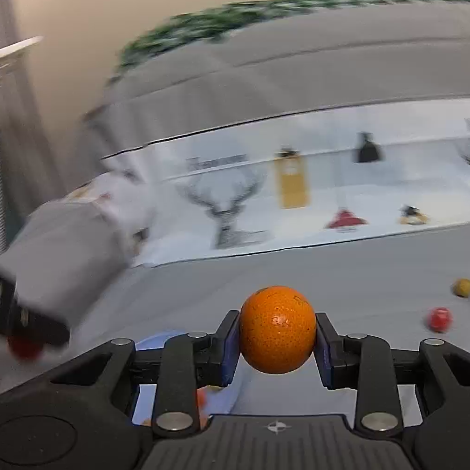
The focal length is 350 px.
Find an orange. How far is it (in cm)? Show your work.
Position in the image: (277, 320)
Edges: (277, 286), (277, 373)
Apparent size = 373 - 286 = 87 px
Real size ≈ 3.3 cm
Distance = focal length · real size / apparent size = 350 · 3.3 / 87 = 13.3 cm
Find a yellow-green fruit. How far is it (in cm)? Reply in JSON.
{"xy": [464, 287], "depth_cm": 44.8}
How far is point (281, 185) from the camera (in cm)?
74.0
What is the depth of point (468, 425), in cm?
5.1
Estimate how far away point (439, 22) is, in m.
0.583
